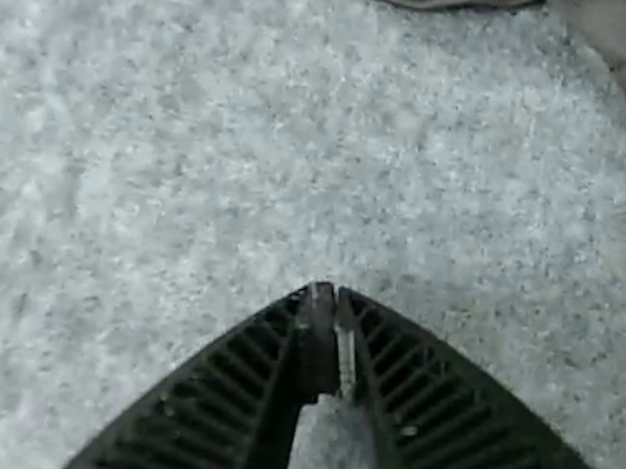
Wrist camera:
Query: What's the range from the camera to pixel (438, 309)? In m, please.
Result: 0.143m
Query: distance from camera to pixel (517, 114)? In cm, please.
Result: 14.4cm
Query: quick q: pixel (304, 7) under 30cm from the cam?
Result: Yep
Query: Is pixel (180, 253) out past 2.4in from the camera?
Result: Yep
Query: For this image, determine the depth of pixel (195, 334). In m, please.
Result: 0.146m
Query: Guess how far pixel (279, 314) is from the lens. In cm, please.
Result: 12.2cm
